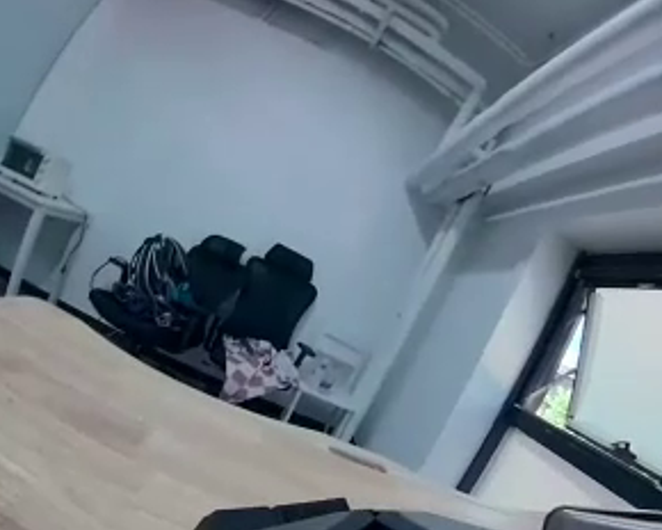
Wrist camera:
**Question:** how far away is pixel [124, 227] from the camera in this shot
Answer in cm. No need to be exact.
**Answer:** About 235 cm.

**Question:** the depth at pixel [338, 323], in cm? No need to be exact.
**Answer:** Roughly 251 cm from the viewpoint.

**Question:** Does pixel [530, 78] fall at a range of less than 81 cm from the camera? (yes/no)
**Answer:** no

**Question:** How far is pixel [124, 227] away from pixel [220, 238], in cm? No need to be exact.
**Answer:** It comes to 72 cm.

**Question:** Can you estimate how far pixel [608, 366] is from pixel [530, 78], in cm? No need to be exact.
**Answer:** Roughly 133 cm.

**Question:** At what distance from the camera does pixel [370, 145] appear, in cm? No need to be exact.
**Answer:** 263 cm from the camera.

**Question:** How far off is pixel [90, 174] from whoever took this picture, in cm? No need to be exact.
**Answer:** Roughly 233 cm.

